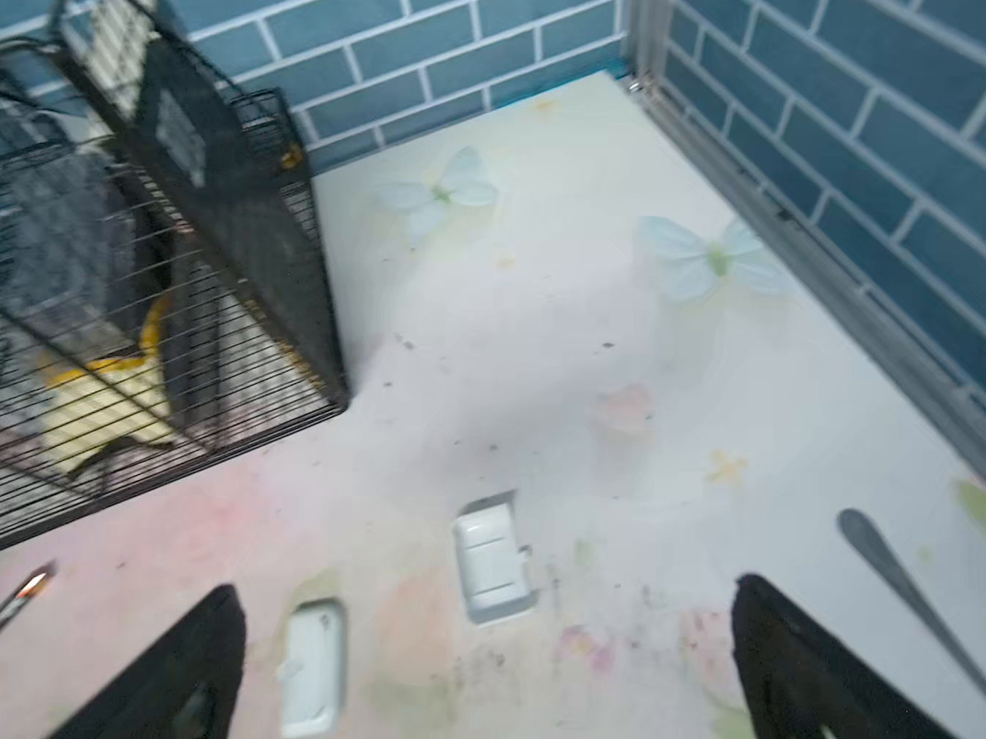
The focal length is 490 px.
- How far is the fingertip position from the metal utensil handle located at (919, 608) (cm)?
- roughly 28.1 cm
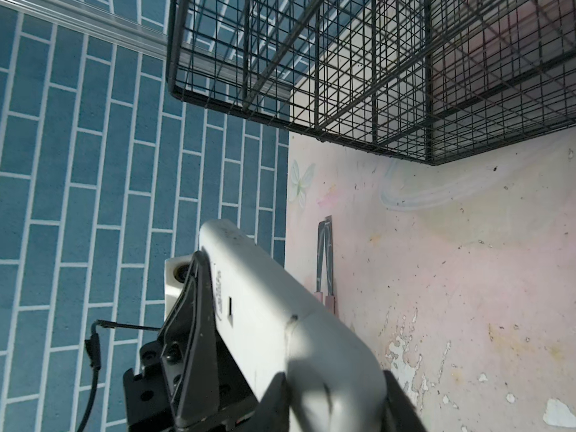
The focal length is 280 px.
- How far is the fingertip position from the remote located at (270, 322) (cm)?
- roughly 2.7 cm
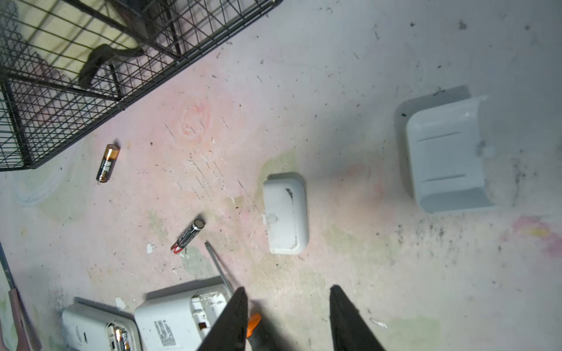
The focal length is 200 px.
- How far is the fingertip position from the small white cover located at (285, 213) (cm)?
- roughly 6.1 cm
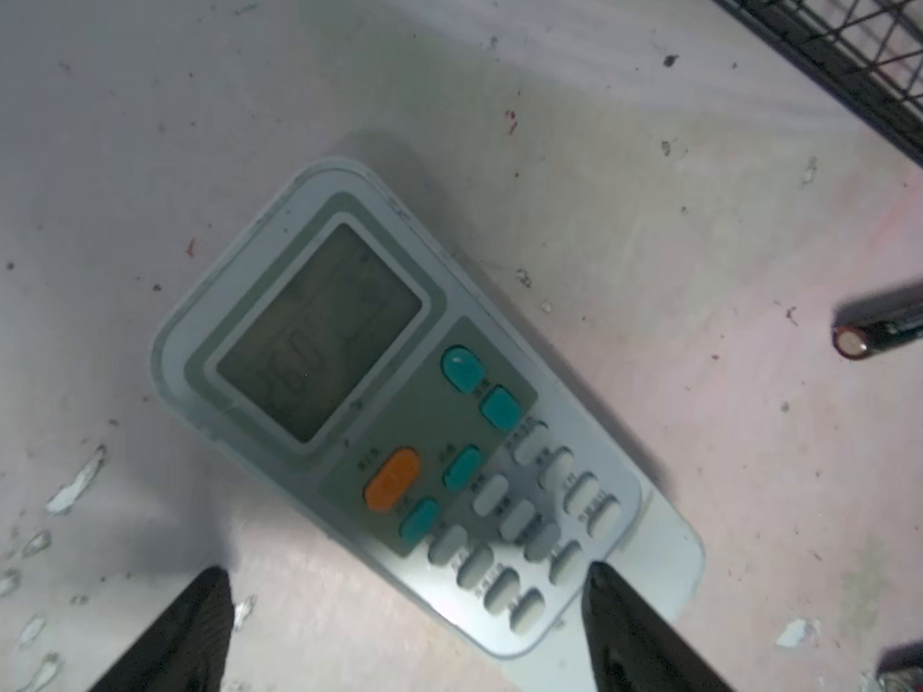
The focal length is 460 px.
- How far is the fingertip position from the grey remote located at (387, 396) (cm)?
- roughly 3.6 cm
